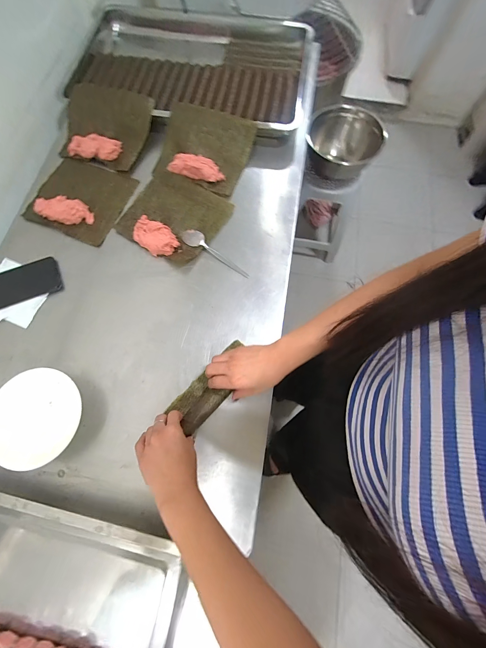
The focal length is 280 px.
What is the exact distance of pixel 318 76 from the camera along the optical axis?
956mm

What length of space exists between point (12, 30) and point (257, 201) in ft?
2.609

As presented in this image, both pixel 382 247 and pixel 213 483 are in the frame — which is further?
pixel 382 247

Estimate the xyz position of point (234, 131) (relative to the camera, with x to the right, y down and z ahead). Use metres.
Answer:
(-0.023, -0.436, 0.602)

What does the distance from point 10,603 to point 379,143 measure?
59.08 inches

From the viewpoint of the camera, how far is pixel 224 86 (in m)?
0.669

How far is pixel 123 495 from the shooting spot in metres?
0.438

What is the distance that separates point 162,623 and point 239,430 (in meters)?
0.286

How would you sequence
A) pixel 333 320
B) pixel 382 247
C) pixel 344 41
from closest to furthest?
pixel 333 320 → pixel 344 41 → pixel 382 247

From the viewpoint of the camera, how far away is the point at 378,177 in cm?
161.3

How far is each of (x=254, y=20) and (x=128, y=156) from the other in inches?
21.76

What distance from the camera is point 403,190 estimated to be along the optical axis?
1590 mm

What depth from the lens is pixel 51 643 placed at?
38.0 centimetres

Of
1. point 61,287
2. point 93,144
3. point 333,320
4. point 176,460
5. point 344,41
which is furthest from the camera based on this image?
point 344,41

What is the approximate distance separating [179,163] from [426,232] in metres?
1.510

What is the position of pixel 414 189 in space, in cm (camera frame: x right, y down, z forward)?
(95.3, -76.7, 158.2)

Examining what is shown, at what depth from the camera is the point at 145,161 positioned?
610mm

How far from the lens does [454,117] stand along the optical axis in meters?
1.598

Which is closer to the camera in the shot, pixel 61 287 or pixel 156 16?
pixel 61 287

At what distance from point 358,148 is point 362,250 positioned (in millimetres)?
584

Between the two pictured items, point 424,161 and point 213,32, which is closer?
point 213,32

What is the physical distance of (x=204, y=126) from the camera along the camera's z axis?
60.1cm

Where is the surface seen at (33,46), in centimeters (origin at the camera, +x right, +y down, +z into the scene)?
(-57.1, -75.5, 68.0)
